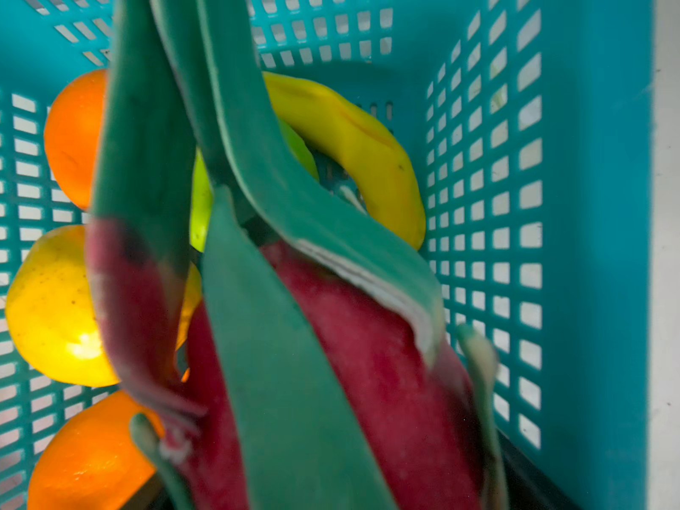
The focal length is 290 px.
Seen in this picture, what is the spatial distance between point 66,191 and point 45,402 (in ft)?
0.353

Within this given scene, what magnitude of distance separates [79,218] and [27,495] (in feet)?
0.460

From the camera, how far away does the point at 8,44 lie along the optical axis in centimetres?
14.5

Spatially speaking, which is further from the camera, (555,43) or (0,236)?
(0,236)

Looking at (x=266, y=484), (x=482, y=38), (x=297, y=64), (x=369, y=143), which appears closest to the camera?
(x=266, y=484)

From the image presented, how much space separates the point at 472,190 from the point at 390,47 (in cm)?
8.8

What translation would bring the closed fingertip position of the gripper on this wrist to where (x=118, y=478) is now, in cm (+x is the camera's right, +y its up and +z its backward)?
(-10.3, -4.4, -3.8)

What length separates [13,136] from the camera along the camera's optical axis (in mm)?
149

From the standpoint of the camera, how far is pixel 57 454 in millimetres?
134

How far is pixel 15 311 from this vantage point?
0.379ft

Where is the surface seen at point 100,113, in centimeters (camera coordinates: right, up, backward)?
(-11.1, 6.1, -13.5)

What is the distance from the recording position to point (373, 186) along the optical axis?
5.68 inches

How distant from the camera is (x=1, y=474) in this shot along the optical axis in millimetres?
136

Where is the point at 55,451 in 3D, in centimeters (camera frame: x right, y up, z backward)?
(-13.8, -8.9, -13.4)

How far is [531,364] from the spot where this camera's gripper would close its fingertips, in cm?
6.5

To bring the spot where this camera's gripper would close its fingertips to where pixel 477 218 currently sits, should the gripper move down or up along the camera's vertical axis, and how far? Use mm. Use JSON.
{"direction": "up", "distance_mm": 68}

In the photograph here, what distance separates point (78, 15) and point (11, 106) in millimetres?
58

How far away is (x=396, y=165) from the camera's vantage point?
14.3 centimetres

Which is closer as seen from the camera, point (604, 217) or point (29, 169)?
point (604, 217)

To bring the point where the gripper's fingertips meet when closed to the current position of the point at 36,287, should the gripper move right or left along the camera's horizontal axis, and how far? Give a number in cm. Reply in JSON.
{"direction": "left", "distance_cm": 12.0}

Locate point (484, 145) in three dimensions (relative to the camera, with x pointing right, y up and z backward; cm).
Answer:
(5.4, 3.8, -11.0)

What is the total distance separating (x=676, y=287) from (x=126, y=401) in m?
0.301

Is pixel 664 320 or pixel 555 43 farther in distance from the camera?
pixel 664 320

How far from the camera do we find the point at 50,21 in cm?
14.3

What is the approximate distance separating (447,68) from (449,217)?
0.066m

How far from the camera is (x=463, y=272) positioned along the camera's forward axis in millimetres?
127

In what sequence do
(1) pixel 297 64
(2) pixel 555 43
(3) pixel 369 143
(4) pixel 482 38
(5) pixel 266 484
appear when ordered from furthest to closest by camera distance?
(1) pixel 297 64
(3) pixel 369 143
(4) pixel 482 38
(2) pixel 555 43
(5) pixel 266 484
